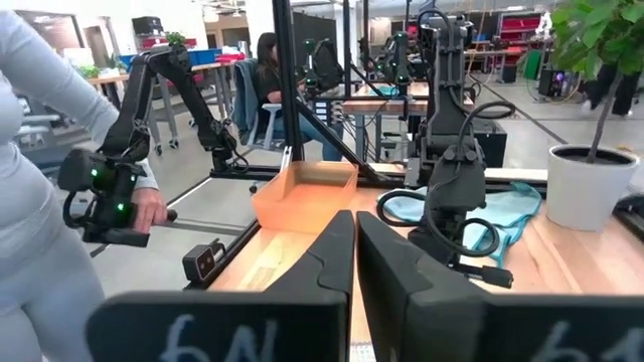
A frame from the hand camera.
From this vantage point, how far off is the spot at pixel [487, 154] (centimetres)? It's about 220 cm away.
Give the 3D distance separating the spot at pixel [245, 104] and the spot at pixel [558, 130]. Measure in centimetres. It's about 354 cm.
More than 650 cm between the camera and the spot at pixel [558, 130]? no
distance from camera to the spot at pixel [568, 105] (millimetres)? It's about 4620 mm away.
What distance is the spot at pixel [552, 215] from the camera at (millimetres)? Roughly 664 mm.
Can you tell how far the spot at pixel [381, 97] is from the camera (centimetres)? Roughly 206 cm from the viewpoint.
